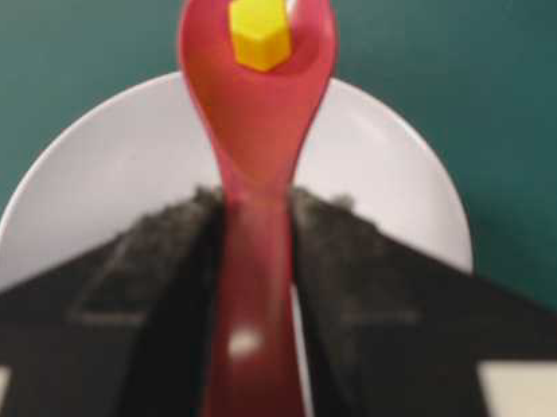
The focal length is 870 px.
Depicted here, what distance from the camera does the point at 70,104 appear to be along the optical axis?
15.35 inches

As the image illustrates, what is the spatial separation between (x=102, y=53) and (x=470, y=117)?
17.0cm

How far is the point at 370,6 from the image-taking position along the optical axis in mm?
412

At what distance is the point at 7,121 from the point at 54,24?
59mm

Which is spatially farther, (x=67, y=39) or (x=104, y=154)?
(x=67, y=39)

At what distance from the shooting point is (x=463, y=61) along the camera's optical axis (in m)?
0.391

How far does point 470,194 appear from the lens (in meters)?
0.355

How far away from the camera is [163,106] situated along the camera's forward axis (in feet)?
1.037

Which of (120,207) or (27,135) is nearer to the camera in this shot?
(120,207)

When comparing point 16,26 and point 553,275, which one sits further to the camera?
point 16,26

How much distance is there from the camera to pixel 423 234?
29.1 cm

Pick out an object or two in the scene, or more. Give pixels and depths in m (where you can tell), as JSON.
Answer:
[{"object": "spoon", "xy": [256, 117]}, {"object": "block", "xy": [258, 30]}, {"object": "bowl", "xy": [116, 186], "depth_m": 0.323}]

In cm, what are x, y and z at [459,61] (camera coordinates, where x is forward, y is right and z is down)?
(39.1, 8.1, -6.6)

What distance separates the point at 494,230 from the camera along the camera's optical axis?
34.5 centimetres

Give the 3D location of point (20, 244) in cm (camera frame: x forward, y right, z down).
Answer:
(29.0, -8.6, 1.2)

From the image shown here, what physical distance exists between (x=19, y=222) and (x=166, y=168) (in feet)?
0.205

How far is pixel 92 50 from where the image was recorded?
1.332 feet

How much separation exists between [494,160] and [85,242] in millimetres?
169
